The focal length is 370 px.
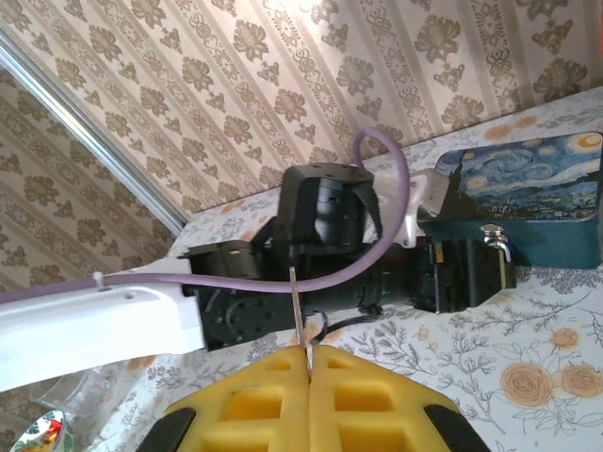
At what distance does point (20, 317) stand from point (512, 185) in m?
0.439

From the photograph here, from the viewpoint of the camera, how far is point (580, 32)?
507mm

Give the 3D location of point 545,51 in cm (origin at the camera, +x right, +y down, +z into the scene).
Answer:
(35.5, -25.6, 53.3)

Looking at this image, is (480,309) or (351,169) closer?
(351,169)

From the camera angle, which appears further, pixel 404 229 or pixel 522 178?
pixel 522 178

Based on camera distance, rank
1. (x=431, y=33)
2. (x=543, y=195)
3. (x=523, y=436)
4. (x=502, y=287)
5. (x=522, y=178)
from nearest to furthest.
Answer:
1. (x=523, y=436)
2. (x=502, y=287)
3. (x=543, y=195)
4. (x=522, y=178)
5. (x=431, y=33)

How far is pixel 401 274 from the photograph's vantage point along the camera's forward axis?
1.054 ft

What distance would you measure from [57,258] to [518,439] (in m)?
0.876

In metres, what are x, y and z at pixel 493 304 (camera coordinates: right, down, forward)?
(0.199, 0.083, 0.386)

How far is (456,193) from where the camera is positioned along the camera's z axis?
1.388 ft

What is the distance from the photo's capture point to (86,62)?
76.9cm

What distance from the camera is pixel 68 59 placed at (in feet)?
2.551

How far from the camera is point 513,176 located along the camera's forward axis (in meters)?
0.395

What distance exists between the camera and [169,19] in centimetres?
65.5

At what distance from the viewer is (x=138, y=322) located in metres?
0.243

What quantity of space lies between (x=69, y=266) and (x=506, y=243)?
0.852m

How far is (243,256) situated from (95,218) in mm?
749

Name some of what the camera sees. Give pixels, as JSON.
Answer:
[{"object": "thin silvery key", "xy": [296, 305]}]
